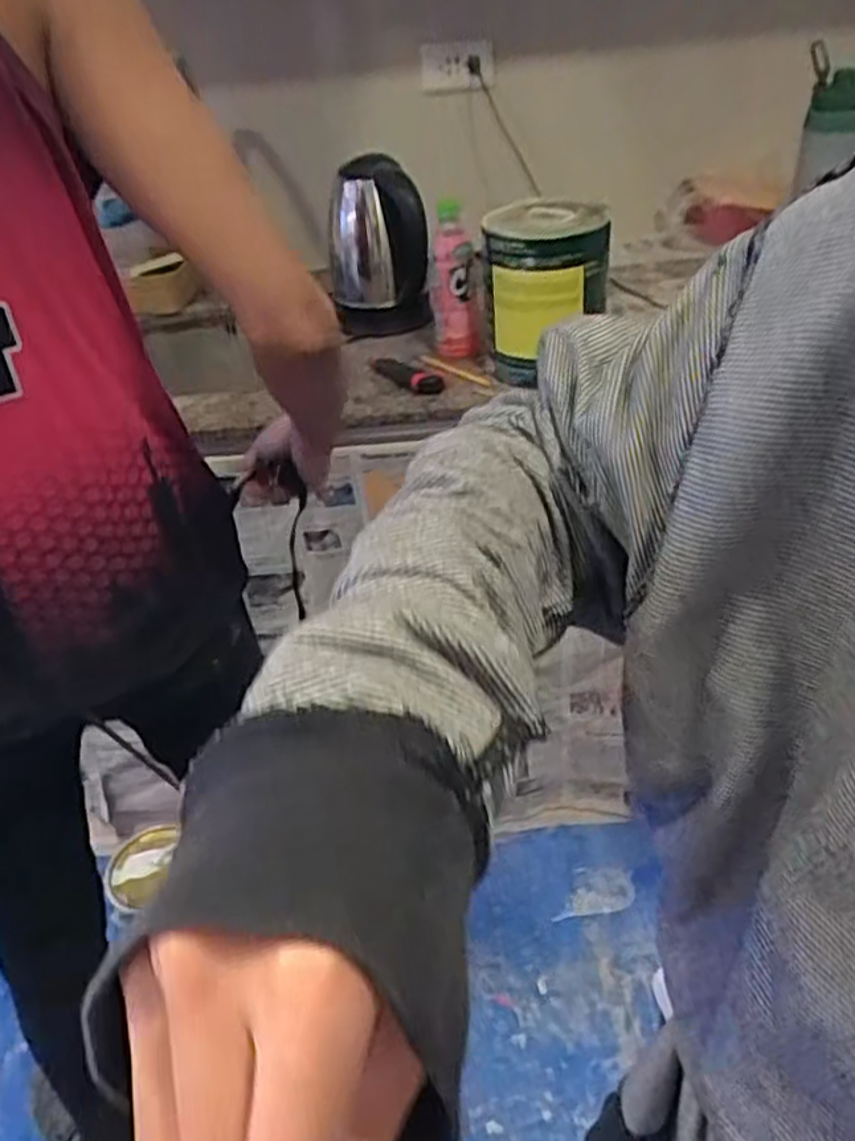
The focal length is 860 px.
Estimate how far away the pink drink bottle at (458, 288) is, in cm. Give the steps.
Edge pixels: (447, 198), (458, 359)
True span ≈ 22.6 cm
Span in pixels = √((458 - 447)² + (359 - 198)²) = 161 px
Distance = focal length × true span / span in pixels = 860 × 22.6 / 161 = 120.7 cm
